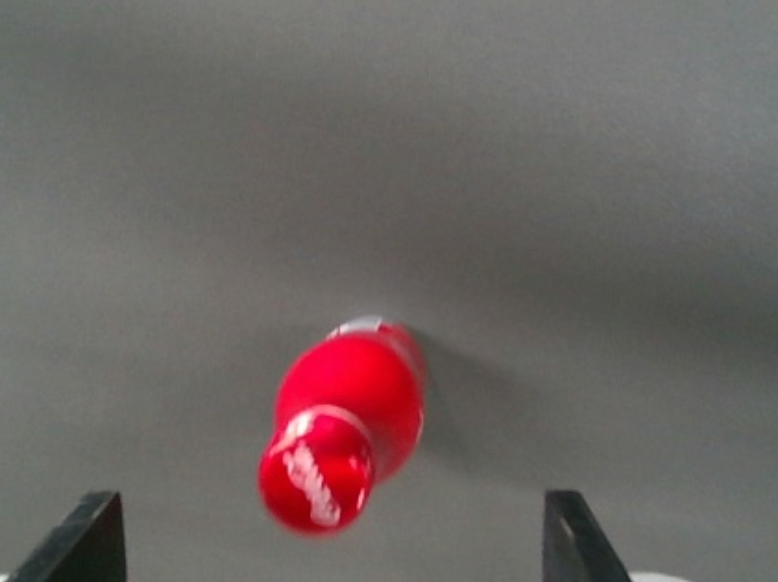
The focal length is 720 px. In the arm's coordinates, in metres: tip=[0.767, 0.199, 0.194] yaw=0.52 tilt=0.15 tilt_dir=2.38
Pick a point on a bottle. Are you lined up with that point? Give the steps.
Bottle: at (352, 392)
Spot straight below the gripper: (335, 478)
Gap right in the picture ≈ 0.002 m
Gap up in the picture ≈ 0.014 m
Picture right, in the arm's axes = (cos(yaw), sin(yaw)) = (cos(0.52), sin(0.52)) = (0.868, 0.497)
Picture up, in the arm's axes = (-sin(yaw), cos(yaw)) = (-0.497, 0.868)
Move = gap right · picture right + gap up · picture up = 0.002 · (0.868, 0.497) + 0.014 · (-0.497, 0.868) = (-0.005, 0.013) m
Goal = tip + move = (0.767, 0.199) + (-0.005, 0.013) = (0.762, 0.212) m
Length of the move = √((-0.005)² + 0.013²) = 0.014 m
Lined up (within 0.02 m)? 0.014 < 0.02, so yes
